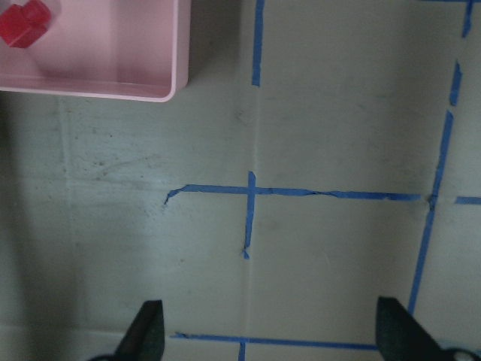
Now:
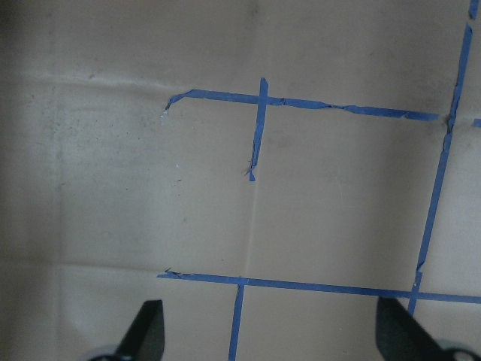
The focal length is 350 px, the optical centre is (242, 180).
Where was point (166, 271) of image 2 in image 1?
[177, 333]
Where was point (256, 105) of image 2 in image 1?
[246, 195]
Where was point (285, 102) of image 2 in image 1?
[272, 191]
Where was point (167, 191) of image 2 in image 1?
[172, 269]
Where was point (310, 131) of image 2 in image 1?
[297, 215]
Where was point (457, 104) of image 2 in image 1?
[439, 185]
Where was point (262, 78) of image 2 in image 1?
[250, 172]
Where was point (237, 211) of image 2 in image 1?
[236, 284]
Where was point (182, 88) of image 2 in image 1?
[178, 184]
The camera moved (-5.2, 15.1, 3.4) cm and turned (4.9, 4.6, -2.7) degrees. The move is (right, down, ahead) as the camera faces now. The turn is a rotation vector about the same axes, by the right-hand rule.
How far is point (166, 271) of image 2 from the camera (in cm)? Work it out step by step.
Match in image 1: (177, 333)
Lens distortion: small
Without the rotation = (177, 333) rotated by (-4.9, -4.6, 2.7) degrees = (136, 369)
Disparity in y = 369 - 271 = 98 px
Pixels from centre = 369 - 180 = 189 px
Depth = (focal length × move down - pixels from centre × move ahead) / disparity = (350 × 15.1 - 189 × 3.4) / 98 = (5285 - 642.6) / 98 = 4642.4 / 98 = 47.4 cm
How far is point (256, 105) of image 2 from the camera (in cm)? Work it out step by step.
Match in image 1: (246, 195)
Lens distortion: small
Without the rotation = (246, 195) rotated by (-4.9, -4.6, 2.7) degrees = (216, 225)
Disparity in y = 225 - 105 = 120 px
Pixels from centre = 225 - 180 = 45 px
Depth = (focal length × move down - pixels from centre × move ahead) / disparity = (350 × 15.1 - 45 × 3.4) / 120 = (5285 - 153) / 120 = 5132 / 120 = 42.8 cm
